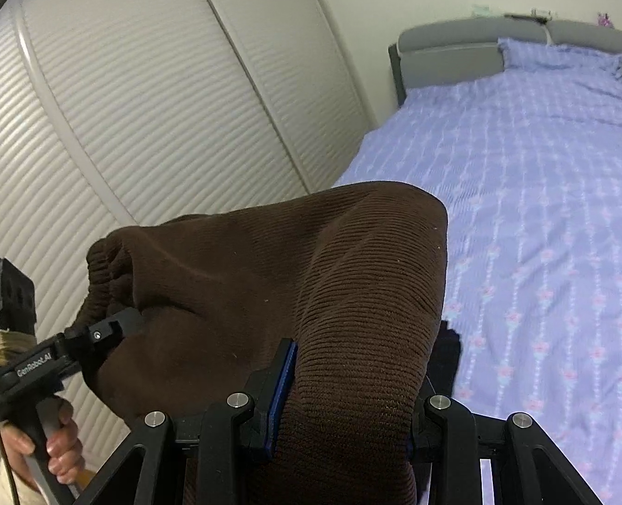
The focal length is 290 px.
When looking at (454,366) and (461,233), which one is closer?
(454,366)

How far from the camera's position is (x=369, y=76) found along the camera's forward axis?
1803 mm

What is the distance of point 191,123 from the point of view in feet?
3.444

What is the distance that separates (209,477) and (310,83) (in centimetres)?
185.1

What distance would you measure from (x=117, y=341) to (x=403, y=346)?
0.177 m

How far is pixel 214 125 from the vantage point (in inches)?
44.81

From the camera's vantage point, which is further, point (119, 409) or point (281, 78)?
point (281, 78)

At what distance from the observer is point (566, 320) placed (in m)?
0.282

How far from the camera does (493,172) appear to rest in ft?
1.899

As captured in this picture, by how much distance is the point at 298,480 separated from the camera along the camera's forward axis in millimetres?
65

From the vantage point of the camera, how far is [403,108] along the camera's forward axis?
1190 millimetres

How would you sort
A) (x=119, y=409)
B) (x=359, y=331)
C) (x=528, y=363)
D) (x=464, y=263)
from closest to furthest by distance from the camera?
(x=359, y=331), (x=119, y=409), (x=528, y=363), (x=464, y=263)

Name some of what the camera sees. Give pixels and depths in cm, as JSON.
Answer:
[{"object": "lavender bedspread", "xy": [565, 211], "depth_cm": 39.8}]

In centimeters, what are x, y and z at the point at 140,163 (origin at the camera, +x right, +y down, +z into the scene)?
(-64.7, -34.0, 90.4)

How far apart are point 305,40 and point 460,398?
192.2 cm

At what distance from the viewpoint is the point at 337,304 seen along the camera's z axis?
9.6 cm

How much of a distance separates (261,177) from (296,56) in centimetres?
80.5

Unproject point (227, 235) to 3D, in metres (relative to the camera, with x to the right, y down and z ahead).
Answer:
(-0.048, -0.010, 0.162)
